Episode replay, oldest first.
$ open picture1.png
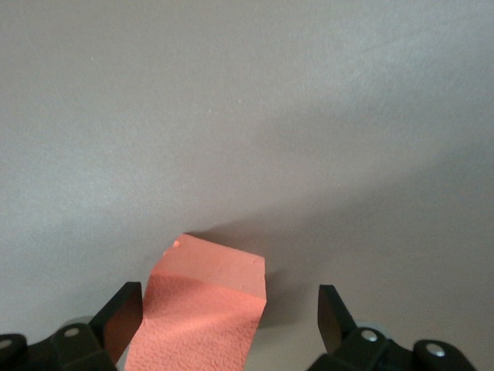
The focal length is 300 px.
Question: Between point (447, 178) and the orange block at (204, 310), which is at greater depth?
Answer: point (447, 178)

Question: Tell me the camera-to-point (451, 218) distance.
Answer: ~19.4 centimeters

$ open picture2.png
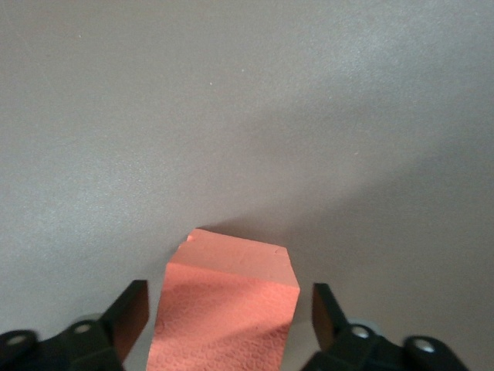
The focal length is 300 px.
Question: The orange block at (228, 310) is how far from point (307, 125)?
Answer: ~11.1 centimeters

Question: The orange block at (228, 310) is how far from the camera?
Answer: ~12.8 centimeters

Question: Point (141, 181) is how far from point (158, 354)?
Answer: ~9.7 centimeters

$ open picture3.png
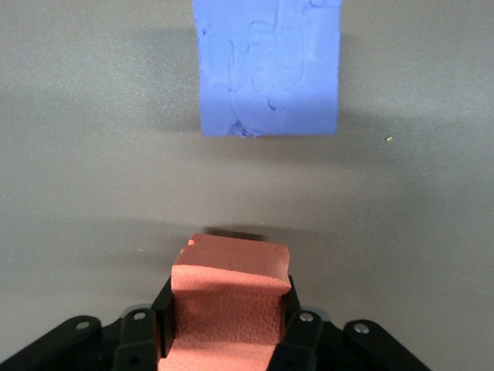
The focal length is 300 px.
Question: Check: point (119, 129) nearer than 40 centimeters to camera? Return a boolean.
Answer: true

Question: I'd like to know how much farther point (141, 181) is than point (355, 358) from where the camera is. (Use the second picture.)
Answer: ~9.3 centimeters

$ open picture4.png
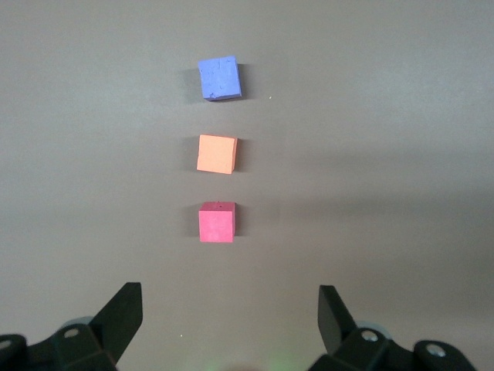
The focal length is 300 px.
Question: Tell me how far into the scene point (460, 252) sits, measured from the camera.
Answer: ~59.4 centimeters

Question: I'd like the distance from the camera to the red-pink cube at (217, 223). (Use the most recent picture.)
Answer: ~53.5 centimeters

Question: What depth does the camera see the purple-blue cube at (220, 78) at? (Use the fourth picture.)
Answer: ~48.2 centimeters

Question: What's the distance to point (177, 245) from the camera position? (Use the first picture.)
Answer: ~18.5 centimeters

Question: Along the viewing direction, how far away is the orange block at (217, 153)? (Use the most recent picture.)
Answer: ~50.3 centimeters

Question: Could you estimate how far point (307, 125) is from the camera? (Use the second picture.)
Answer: ~17.7 centimeters

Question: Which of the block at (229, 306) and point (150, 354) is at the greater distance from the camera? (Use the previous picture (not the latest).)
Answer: the block at (229, 306)

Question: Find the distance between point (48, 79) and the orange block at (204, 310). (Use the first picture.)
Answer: ~17.5 centimeters

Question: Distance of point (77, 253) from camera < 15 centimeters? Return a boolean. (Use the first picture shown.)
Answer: false

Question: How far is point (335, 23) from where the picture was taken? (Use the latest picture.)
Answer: ~51.3 centimeters

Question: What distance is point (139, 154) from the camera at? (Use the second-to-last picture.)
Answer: ~19.4 centimeters

